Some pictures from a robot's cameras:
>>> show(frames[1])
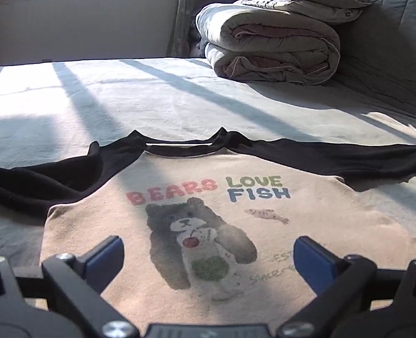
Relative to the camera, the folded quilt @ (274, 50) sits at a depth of 1043 mm.
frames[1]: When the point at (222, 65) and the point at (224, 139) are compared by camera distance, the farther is the point at (222, 65).
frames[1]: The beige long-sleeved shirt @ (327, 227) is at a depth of 317 mm.
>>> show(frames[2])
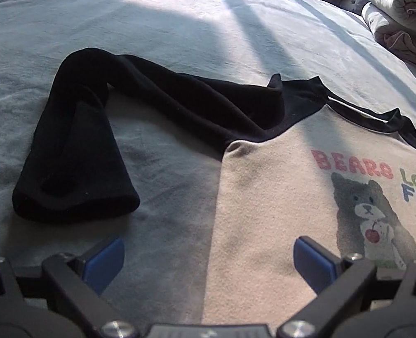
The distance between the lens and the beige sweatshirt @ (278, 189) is 250 mm.
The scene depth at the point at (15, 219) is 177 mm.
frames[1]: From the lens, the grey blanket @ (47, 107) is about 639 mm away.
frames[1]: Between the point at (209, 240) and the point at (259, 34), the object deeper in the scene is the point at (259, 34).
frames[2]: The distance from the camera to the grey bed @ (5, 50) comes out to 330 mm.
